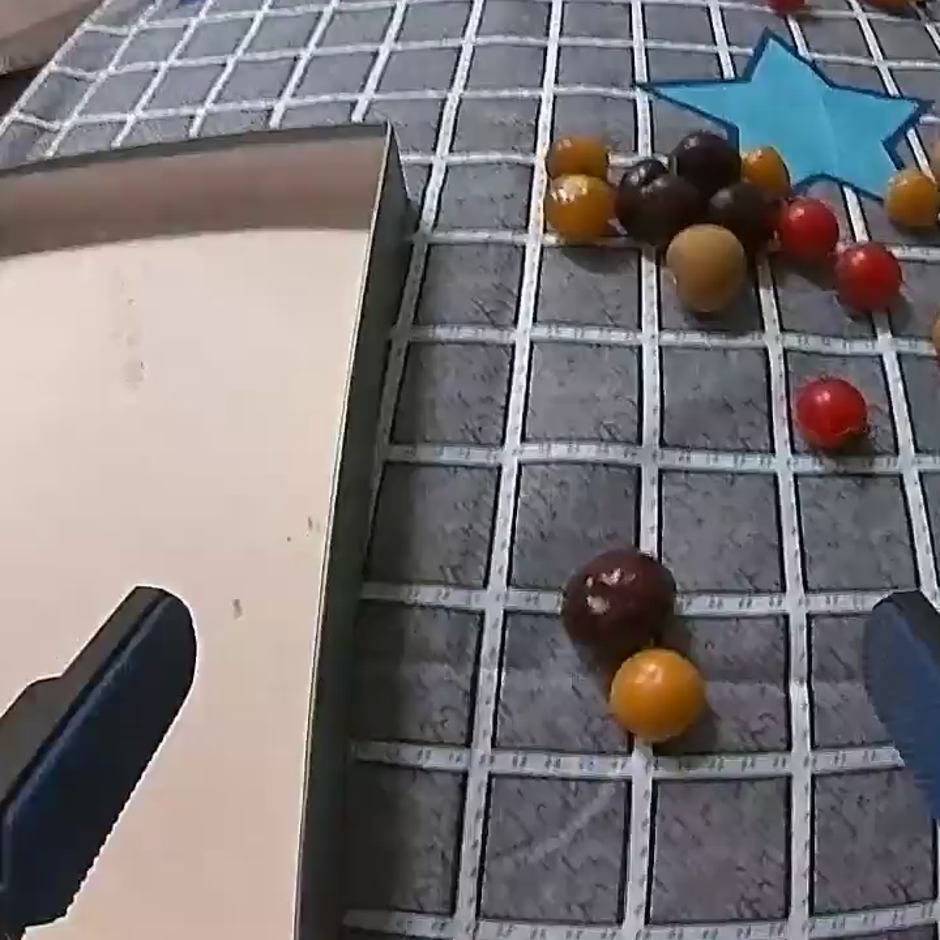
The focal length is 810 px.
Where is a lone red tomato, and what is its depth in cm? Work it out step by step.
Pixel: (832, 413)
Endpoints: (831, 376), (831, 456)
Apparent size = 456 - 376 = 80 px
Real size ≈ 2.2 cm
Distance = focal length * real size / apparent size = 810 * 2.2 / 80 = 22.3 cm
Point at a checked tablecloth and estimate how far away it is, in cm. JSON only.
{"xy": [780, 844], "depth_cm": 15.8}
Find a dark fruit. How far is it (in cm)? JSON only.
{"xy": [619, 598], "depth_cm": 17.8}
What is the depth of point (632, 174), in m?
0.262
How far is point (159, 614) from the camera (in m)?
0.096
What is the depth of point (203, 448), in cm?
22.4
